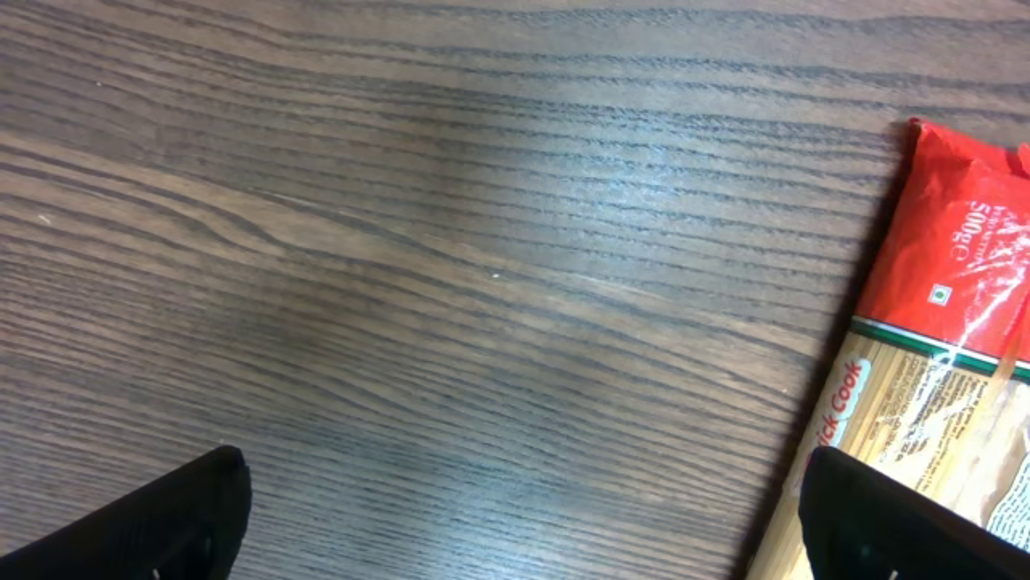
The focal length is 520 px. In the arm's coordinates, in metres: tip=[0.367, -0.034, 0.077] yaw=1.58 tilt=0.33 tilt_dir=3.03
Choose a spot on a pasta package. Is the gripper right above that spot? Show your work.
Pasta package: pixel (924, 401)
Spot straight below the gripper: (505, 360)
Gap right in the image: about 0.133 m
Gap up in the image: about -0.009 m
Image right, in the arm's axes = (cos(yaw), sin(yaw)) = (cos(1.58), sin(1.58)) = (-0.009, 1.000)
Image up, in the arm's axes = (-sin(yaw), cos(yaw)) = (-1.000, -0.009)
Move = gap right * image right + gap up * image up = 0.133 * (-0.009, 1.000) + (-0.009) * (-1.000, -0.009) = (0.008, 0.133) m
New position = tip + move = (0.367, -0.034) + (0.008, 0.133) = (0.375, 0.099) m
Distance to move = sqrt(0.008^2 + 0.133^2) = 0.133 m
Lined up (within 0.02 m)? 0.133 >= 0.02, so no
